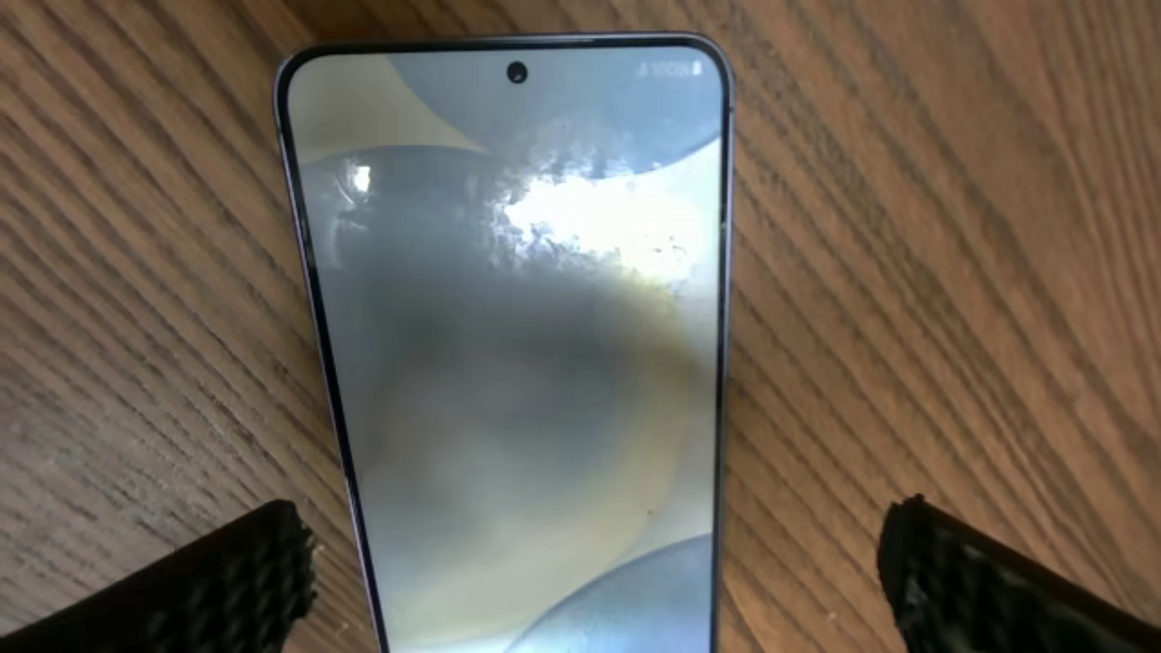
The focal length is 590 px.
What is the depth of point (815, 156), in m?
0.120
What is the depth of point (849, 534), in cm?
15.1
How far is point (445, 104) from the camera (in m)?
0.102
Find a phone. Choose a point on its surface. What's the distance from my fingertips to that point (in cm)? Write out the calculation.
Where the fingertips would meet: pixel (576, 536), depth ~ 9.5 cm
Phone: pixel (510, 171), depth ~ 10.7 cm
Forward = object depth - fingertip depth = 10.7 - 9.5 = 1.2 cm
Right of the fingertips ~ -1.2 cm
Down from the fingertips ~ -6.2 cm
Straight-line distance = sqrt(forward**2 + right**2 + down**2) = sqrt(1.2**2 + (-1.2)**2 + (-6.2)**2) = 6.4 cm
